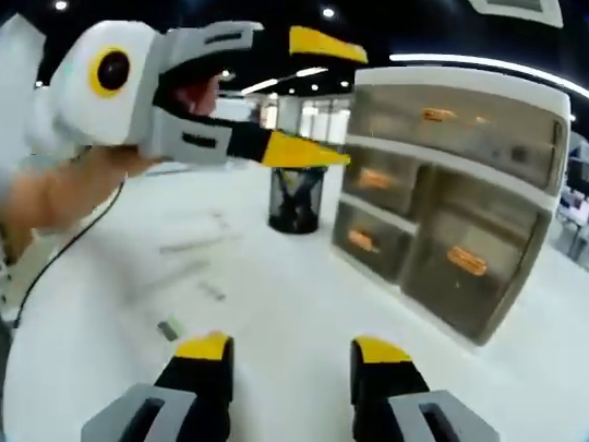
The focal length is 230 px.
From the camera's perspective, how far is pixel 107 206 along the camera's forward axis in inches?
14.87

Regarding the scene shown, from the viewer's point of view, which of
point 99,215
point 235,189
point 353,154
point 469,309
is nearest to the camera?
point 469,309

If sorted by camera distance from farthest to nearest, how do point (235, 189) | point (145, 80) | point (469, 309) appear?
point (235, 189)
point (469, 309)
point (145, 80)

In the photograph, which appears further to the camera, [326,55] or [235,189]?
[235,189]

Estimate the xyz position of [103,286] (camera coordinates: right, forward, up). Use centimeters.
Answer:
(-20.7, 17.8, -6.7)

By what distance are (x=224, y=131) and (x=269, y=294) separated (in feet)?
0.503

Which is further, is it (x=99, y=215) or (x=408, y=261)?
(x=99, y=215)

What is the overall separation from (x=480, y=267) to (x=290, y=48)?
0.206 meters

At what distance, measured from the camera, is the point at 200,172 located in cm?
69.5

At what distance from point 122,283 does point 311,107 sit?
5.866 m

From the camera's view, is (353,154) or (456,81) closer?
(456,81)

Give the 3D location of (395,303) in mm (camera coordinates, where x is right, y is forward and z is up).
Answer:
(102, 208, -83)

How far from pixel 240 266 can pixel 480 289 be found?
0.242m

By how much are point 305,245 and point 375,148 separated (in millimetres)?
156

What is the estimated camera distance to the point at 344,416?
4.04 inches

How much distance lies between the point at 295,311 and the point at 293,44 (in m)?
0.201

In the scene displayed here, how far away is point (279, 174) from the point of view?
0.324 metres

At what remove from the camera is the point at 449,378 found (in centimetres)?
11.8

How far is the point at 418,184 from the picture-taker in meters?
0.186

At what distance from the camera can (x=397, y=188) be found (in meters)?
0.207

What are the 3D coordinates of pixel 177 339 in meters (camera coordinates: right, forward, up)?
(-0.084, 0.133, -0.083)

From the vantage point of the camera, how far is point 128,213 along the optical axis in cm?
36.2

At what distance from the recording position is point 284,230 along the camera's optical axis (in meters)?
0.339
